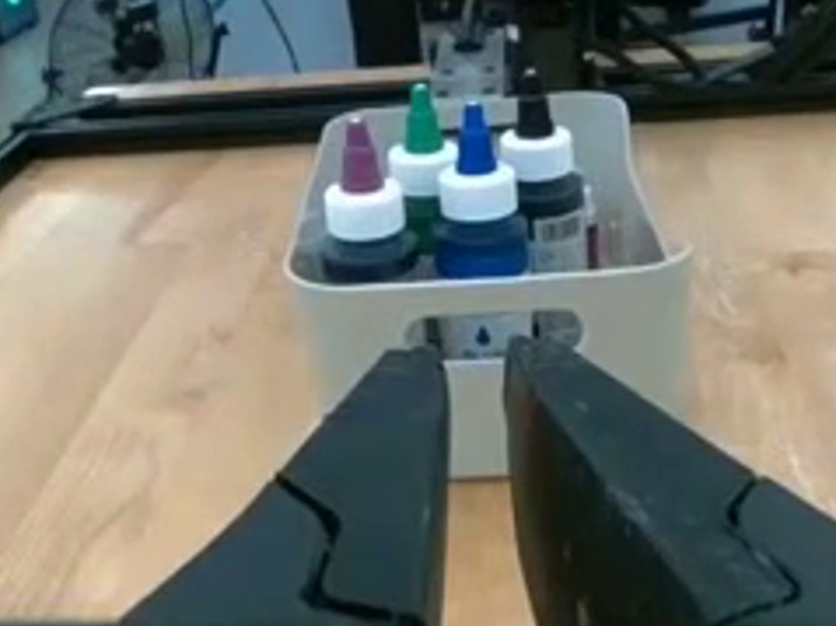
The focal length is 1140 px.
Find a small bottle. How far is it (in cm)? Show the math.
Position in the image: (369, 253)
Endpoints: (370, 141), (370, 281)
Apparent span = 281 - 141 = 140 px
Physical span: about 4.9 cm
Distance = focal length * physical span / apparent span = 1140 * 4.9 / 140 = 39.9 cm
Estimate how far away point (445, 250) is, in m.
0.394
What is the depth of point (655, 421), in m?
0.085
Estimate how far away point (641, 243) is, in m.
0.459
